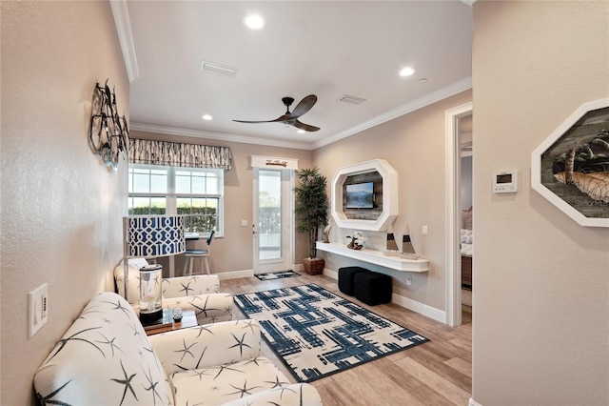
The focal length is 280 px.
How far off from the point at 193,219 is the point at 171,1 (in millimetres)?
3737

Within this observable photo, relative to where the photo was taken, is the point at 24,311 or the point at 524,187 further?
the point at 524,187

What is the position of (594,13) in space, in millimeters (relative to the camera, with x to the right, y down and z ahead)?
(1361, -887, 1311)

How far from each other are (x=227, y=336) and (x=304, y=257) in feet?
14.4

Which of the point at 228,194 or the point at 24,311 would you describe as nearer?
the point at 24,311

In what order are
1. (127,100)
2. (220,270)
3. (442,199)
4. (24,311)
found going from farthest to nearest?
1. (220,270)
2. (442,199)
3. (127,100)
4. (24,311)

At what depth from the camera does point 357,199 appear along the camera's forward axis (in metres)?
4.63

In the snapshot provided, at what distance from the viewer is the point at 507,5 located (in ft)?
5.32

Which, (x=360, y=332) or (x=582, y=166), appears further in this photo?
(x=360, y=332)

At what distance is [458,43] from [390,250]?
8.17 feet

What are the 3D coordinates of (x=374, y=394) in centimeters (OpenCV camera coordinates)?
(51, 140, 204)

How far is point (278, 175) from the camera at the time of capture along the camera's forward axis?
19.3 feet

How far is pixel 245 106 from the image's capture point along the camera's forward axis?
12.5 feet

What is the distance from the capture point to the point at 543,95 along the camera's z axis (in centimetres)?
148

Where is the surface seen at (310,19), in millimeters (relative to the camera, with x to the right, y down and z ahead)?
(46, -1365, 2080)

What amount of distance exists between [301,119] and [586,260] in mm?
3785

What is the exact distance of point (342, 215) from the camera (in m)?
4.99

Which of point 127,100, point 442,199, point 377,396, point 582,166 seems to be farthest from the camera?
point 442,199

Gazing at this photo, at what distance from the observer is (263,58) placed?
2.61 m

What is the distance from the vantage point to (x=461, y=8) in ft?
6.40

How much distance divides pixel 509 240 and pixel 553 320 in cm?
44

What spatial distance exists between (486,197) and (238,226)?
4.37 meters

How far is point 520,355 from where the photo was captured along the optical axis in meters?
1.57
